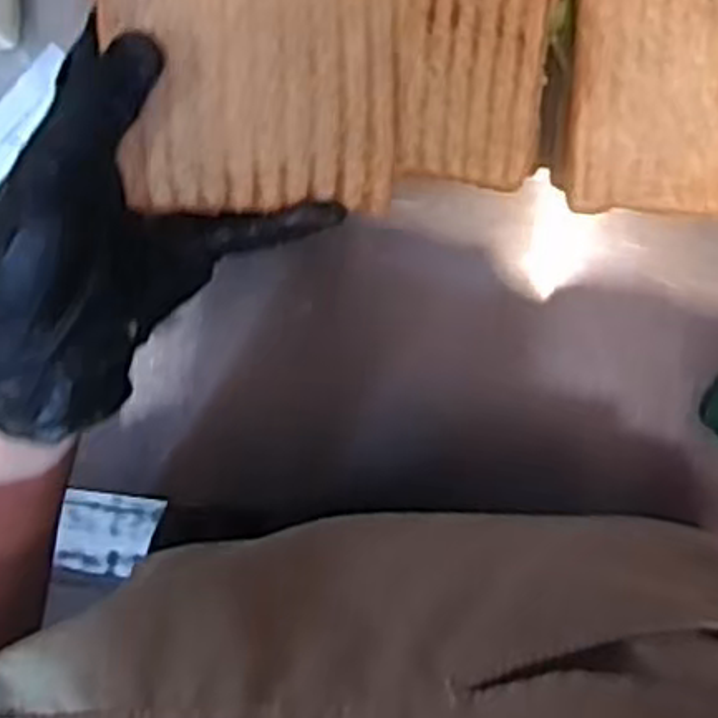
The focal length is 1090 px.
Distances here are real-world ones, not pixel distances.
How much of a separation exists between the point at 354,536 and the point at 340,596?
2.8 centimetres

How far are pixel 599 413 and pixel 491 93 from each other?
171 mm

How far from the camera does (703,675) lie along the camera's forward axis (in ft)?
0.90

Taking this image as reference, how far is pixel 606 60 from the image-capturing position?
0.46 metres

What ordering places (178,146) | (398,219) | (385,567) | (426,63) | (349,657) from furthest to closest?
1. (398,219)
2. (426,63)
3. (178,146)
4. (385,567)
5. (349,657)

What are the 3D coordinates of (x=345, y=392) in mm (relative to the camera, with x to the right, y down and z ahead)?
(-7, 16, 533)

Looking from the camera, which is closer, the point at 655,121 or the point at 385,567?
the point at 385,567

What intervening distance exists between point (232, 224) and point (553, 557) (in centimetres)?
15.7

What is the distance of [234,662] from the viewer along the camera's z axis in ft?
0.93

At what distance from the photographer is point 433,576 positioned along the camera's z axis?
12.41 inches

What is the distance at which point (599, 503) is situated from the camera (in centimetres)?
54.2

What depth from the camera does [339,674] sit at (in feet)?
0.93

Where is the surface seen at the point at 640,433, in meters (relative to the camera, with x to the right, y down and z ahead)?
(0.138, 0.036, 0.549)

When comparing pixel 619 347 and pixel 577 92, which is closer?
pixel 577 92

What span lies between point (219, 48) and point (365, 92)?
51 millimetres

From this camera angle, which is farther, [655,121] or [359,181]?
[655,121]

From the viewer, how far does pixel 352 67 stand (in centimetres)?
36.2

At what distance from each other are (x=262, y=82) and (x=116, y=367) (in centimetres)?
10.9

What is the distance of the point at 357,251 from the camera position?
529 millimetres

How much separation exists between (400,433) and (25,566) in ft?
0.64

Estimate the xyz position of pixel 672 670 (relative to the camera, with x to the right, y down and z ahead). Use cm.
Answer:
(7.6, 7.5, 27.4)

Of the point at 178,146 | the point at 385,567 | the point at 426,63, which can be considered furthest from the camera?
the point at 426,63

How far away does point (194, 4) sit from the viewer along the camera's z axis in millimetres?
356
